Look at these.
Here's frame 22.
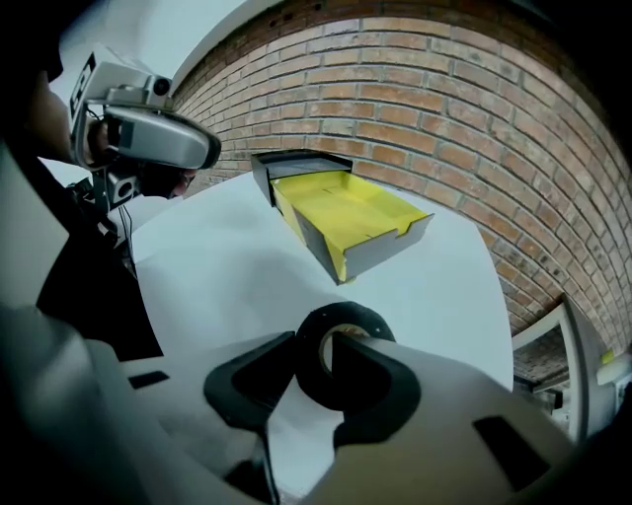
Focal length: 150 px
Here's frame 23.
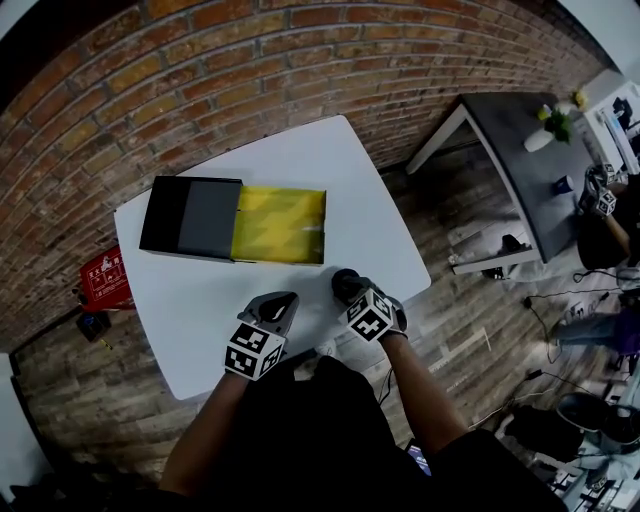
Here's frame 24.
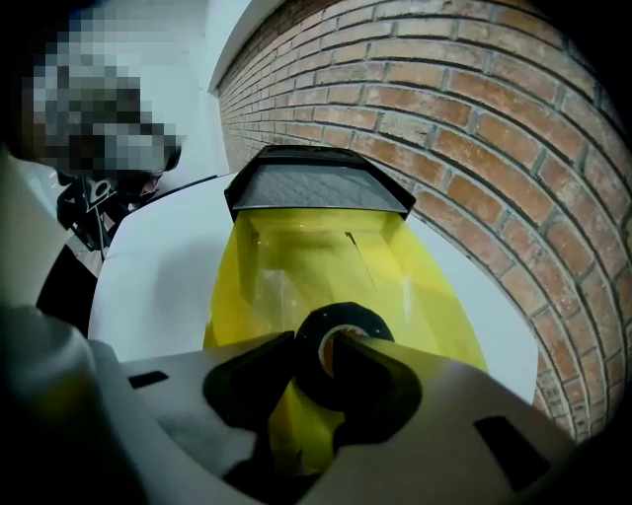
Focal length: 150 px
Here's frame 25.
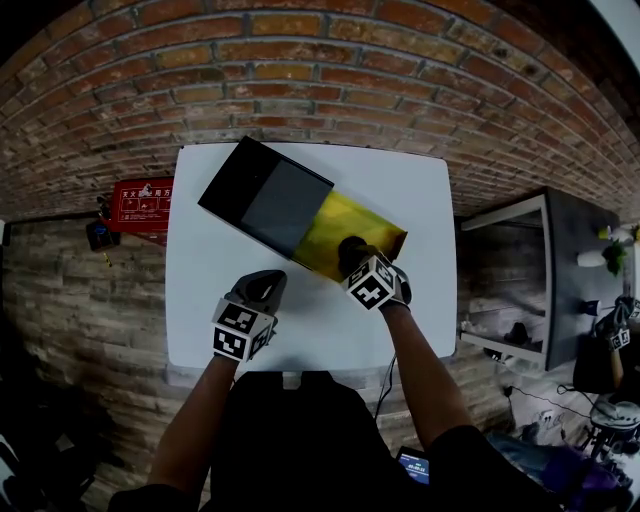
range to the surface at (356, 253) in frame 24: 17.9 cm
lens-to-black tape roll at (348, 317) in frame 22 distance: 10.8 cm
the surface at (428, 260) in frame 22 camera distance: 20.3 cm
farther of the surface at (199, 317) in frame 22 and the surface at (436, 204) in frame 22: The surface at (436, 204) in frame 22
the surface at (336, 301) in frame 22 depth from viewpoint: 15.7 cm
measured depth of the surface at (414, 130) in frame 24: 19.9 cm
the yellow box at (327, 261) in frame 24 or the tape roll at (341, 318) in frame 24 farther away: The yellow box
